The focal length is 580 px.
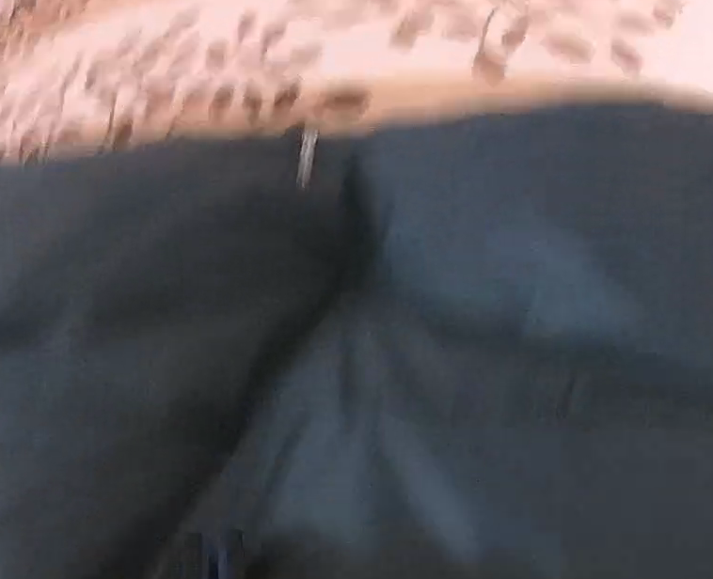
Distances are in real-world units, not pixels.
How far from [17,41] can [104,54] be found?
27.1 centimetres

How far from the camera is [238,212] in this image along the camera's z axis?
0.618 ft

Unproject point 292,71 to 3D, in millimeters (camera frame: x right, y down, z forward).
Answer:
(-35, -143, 363)

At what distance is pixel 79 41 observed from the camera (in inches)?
20.56

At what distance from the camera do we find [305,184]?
0.208 metres

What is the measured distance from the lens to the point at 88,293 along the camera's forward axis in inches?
6.27

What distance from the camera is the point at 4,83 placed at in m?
0.520

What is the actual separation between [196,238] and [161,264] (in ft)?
0.049

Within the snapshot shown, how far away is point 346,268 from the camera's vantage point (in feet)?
0.656

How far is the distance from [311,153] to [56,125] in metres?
0.282

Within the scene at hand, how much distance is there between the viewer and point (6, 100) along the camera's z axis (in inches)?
18.89

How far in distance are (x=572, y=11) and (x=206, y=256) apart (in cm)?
33.0

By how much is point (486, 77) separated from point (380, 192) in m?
0.160

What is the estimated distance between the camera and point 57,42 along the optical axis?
0.545 meters

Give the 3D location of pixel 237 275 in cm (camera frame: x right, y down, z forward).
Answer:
(-3.6, -0.4, 17.8)

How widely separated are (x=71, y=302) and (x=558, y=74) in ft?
0.942

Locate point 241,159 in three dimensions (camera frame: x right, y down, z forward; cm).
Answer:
(-4.0, -4.8, 20.8)

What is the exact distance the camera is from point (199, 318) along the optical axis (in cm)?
16.5
